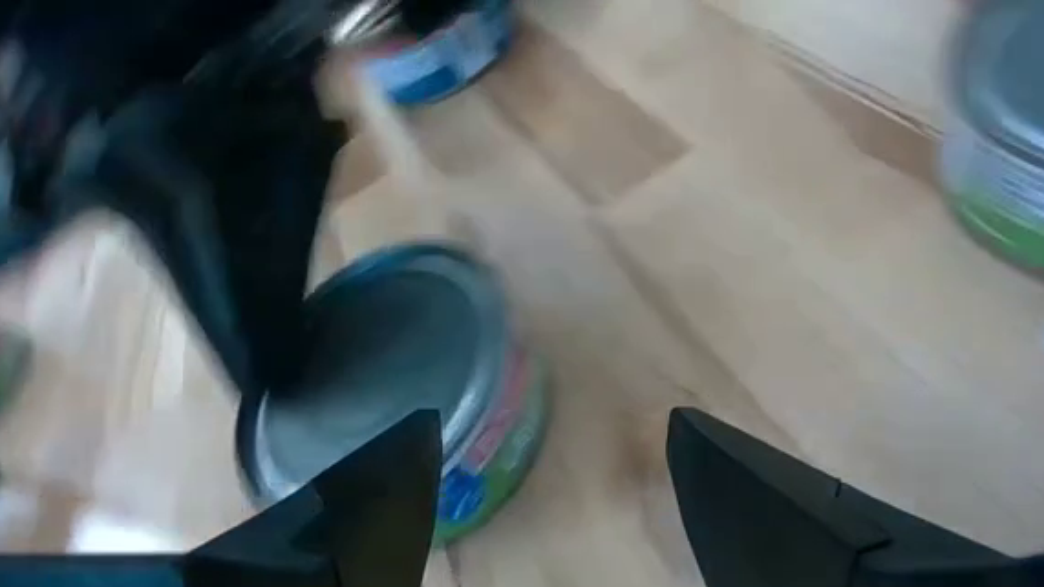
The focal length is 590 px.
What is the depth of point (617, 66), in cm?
24.3
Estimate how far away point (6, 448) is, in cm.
28.4
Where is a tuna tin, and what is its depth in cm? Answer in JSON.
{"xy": [414, 339], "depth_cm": 15.5}
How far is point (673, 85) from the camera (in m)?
0.220
